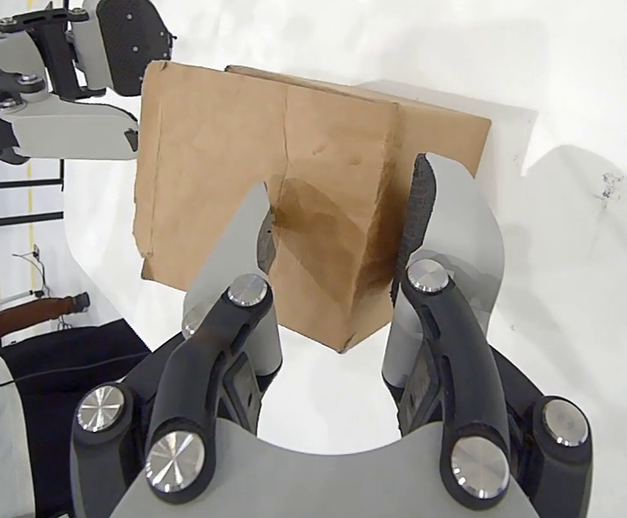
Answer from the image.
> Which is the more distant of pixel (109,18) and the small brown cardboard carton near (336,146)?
pixel (109,18)
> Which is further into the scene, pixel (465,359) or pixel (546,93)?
pixel (546,93)
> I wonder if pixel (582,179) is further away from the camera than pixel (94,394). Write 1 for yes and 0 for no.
1
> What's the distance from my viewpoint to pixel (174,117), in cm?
13.4
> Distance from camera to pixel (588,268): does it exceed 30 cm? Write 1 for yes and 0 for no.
0
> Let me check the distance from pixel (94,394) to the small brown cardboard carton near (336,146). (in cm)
7.8
